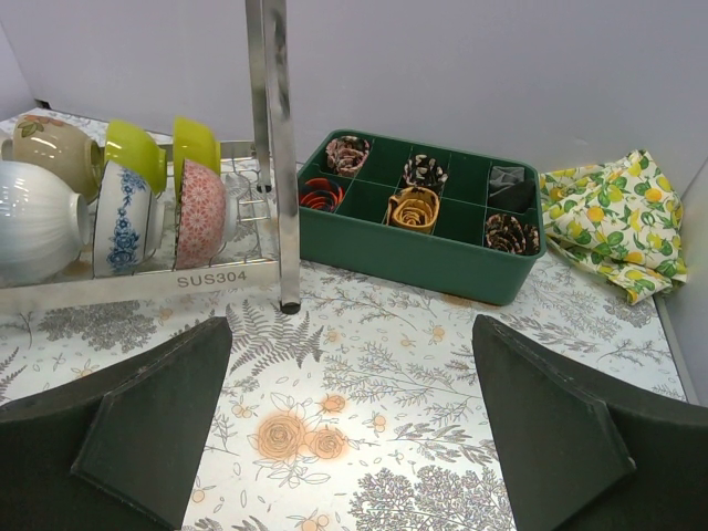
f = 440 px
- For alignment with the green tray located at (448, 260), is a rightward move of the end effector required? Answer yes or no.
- yes
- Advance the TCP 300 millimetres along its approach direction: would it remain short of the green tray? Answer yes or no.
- no
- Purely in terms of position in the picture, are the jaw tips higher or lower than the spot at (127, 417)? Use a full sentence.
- The jaw tips are higher in the picture.
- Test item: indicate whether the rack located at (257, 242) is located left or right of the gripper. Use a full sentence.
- Aligning the TCP with the rack located at (257, 242) requires a shift to the left.
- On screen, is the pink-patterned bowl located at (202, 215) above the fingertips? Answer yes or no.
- Yes.
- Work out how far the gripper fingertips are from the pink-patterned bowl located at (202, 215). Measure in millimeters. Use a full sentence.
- Right now, the pink-patterned bowl is 312 millimetres from the gripper tips.
